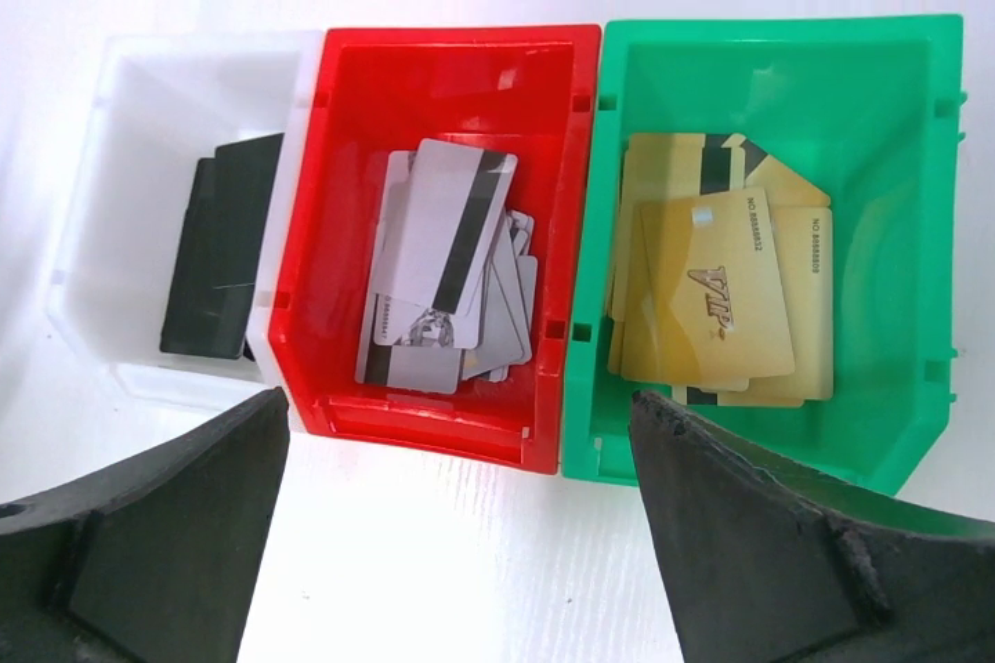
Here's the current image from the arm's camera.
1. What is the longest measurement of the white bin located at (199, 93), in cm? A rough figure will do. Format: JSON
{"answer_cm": 18}
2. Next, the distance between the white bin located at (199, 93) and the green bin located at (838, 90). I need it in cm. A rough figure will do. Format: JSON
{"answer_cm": 30}
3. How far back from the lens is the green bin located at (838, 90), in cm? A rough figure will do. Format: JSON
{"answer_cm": 23}
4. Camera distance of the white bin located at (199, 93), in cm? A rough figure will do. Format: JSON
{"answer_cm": 32}
